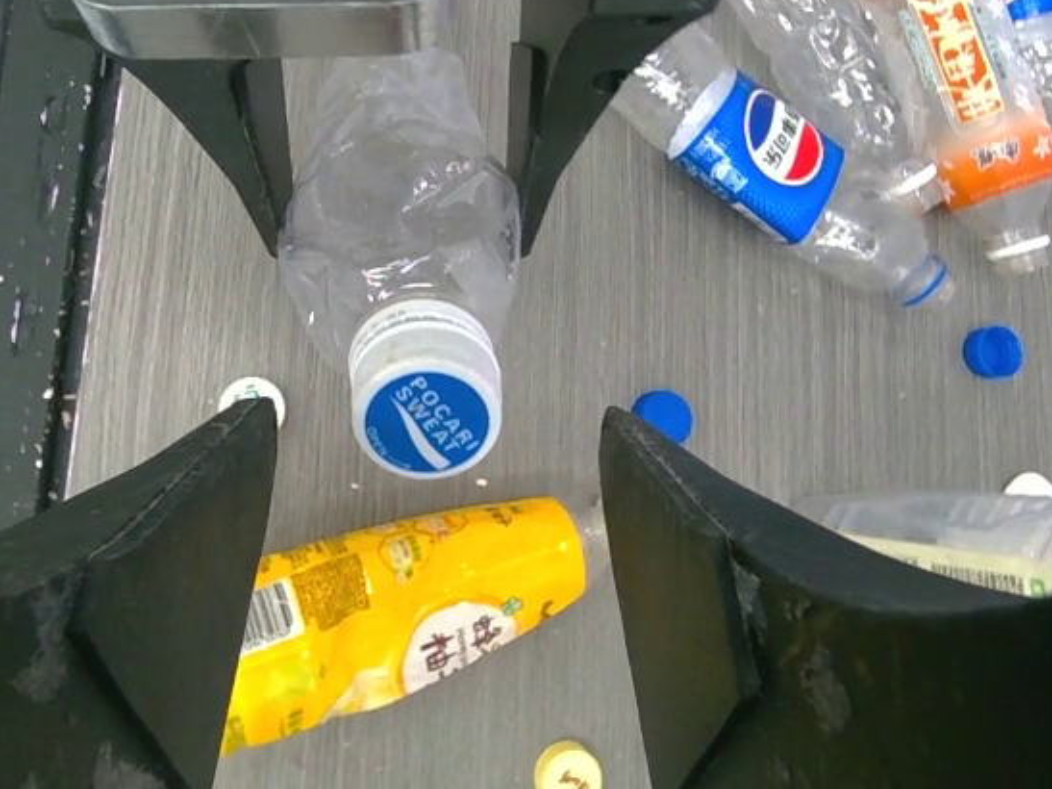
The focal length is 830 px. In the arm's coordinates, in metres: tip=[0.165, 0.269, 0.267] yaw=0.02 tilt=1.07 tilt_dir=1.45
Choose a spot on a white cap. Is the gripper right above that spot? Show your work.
White cap: at (424, 370)
Going straight down, the gripper lands at: (416, 427)
Gap right in the image ≈ 0.000 m
Gap up in the image ≈ 0.010 m
Image right, in the arm's axes = (cos(yaw), sin(yaw)) = (cos(0.02), sin(0.02)) = (1.000, 0.020)
Image up, in the arm's axes = (-sin(yaw), cos(yaw)) = (-0.020, 1.000)
Move = gap right · image right + gap up · image up = 0.000 · (1.000, 0.020) + 0.010 · (-0.020, 1.000) = (0.000, 0.010) m
Target = tip + move = (0.165, 0.269) + (0.000, 0.010) = (0.165, 0.279) m
Distance to move = √(0.000² + 0.010²) = 0.010 m
Lined up (within 0.02 m)? 0.010 < 0.02, so yes
